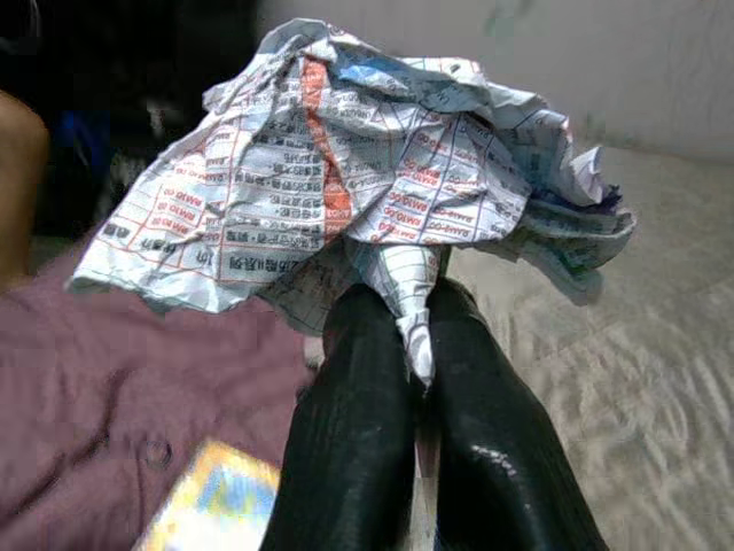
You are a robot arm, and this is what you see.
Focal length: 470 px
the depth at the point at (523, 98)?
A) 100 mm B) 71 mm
A) 100 mm
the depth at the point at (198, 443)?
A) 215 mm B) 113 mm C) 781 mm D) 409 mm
D) 409 mm
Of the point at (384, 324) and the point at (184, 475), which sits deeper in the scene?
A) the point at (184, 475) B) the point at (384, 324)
A) the point at (184, 475)
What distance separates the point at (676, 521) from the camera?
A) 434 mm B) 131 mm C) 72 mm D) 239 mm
A) 434 mm
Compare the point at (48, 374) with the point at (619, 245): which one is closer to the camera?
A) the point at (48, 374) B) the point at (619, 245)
B) the point at (619, 245)
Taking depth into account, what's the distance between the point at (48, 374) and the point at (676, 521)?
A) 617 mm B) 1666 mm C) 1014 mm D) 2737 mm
A) 617 mm
